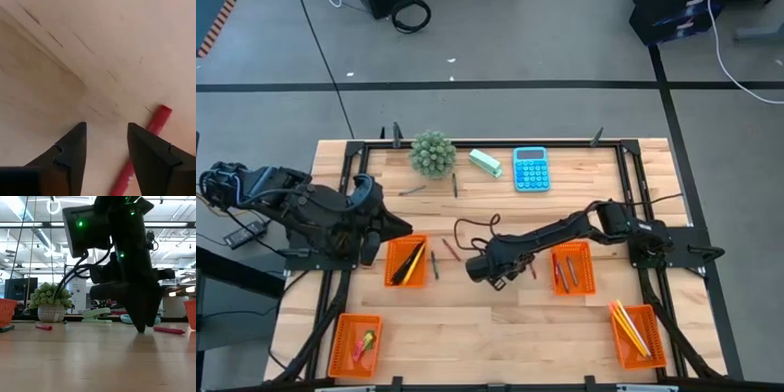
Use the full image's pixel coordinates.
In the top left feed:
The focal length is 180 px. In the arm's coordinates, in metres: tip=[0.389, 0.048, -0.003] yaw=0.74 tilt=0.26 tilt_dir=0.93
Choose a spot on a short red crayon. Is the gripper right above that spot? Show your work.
Short red crayon: pixel (158, 120)
Spot straight below the gripper: (107, 126)
Offset right in the image ≈ 0.037 m
Offset up in the image ≈ 0.001 m
Image right, in the arm's axes = (cos(yaw), sin(yaw)) = (cos(0.74), sin(0.74)) = (0.738, 0.674)
Image up, in the arm's axes = (-sin(yaw), cos(yaw)) = (-0.674, 0.738)
Move = offset right × image right + offset up × image up = 0.037 × (0.738, 0.674) + 0.001 × (-0.674, 0.738) = (0.027, 0.026) m
Target = tip + move = (0.389, 0.048) + (0.027, 0.026) = (0.416, 0.074) m
Distance to move = √(0.027² + 0.026²) = 0.037 m
Lined up (within 0.02 m)? 0.037 ≥ 0.02, so no
